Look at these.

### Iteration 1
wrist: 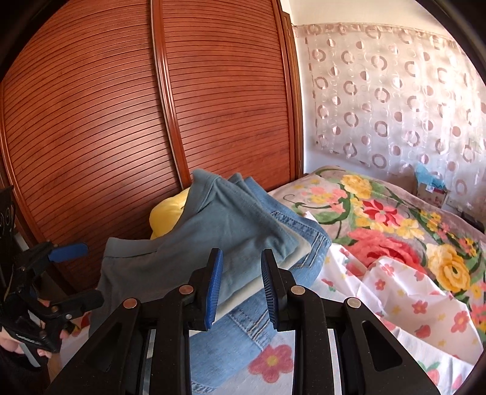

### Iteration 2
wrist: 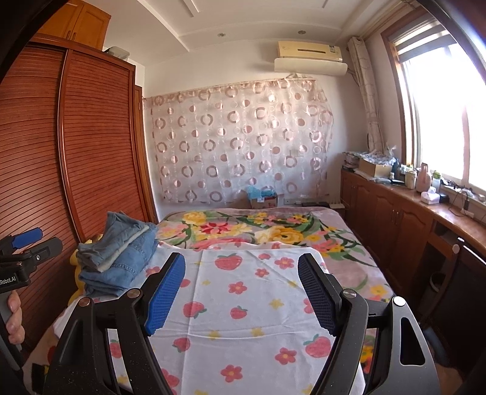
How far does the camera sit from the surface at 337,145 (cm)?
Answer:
186.7 cm.
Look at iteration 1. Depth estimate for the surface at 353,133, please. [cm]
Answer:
136.6 cm.
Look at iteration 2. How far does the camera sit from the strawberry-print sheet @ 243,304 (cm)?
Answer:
36.6 cm.
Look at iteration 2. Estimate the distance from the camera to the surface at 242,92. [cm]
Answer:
183.1 cm.
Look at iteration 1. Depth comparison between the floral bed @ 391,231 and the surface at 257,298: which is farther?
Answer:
The floral bed @ 391,231.
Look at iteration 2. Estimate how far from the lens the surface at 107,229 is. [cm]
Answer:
49.1 cm.
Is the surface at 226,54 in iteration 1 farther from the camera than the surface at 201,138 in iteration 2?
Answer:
No.
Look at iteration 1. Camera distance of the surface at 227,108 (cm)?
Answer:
81.9 cm.
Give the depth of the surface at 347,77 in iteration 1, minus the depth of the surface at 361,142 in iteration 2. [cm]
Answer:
-66.7 cm.
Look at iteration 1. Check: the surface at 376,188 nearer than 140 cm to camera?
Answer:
Yes.
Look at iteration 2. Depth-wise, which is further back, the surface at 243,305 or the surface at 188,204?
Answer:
The surface at 188,204.
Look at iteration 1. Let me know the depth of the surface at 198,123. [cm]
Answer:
75.0 cm.
